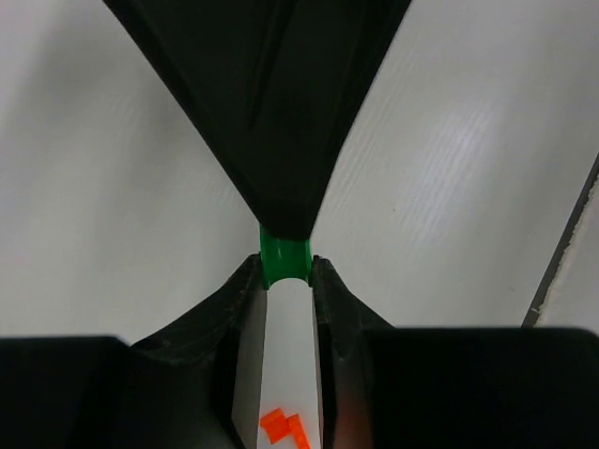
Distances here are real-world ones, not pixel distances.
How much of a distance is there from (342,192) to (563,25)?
0.674 ft

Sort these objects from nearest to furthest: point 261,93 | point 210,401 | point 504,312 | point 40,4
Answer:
point 210,401, point 261,93, point 40,4, point 504,312

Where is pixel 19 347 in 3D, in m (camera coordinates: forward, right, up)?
(0.034, -0.022, -0.010)

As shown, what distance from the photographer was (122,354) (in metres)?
0.041

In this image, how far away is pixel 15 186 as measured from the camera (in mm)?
263

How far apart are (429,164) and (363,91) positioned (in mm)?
208

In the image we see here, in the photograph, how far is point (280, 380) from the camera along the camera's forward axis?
288 mm

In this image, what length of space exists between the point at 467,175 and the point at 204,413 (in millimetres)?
273

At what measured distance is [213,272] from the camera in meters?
0.279

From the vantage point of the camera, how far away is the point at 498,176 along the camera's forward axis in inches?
11.66

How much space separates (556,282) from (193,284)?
26.0 cm

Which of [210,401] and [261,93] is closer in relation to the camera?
[210,401]

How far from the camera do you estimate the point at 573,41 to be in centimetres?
29.7

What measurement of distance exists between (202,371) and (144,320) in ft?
0.768

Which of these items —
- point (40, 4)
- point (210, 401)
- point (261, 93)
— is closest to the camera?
point (210, 401)

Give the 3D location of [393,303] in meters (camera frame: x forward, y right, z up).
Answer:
(0.293, 0.066, -0.055)

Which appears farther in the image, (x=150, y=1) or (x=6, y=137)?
(x=6, y=137)

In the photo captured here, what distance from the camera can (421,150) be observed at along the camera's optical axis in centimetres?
28.9

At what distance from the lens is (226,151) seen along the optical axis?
0.098m

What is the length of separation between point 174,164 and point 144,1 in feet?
0.655

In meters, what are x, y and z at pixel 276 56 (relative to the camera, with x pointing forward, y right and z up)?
(0.089, -0.005, 0.036)

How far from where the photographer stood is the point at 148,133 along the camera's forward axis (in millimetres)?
270

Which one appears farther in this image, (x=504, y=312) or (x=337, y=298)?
(x=504, y=312)
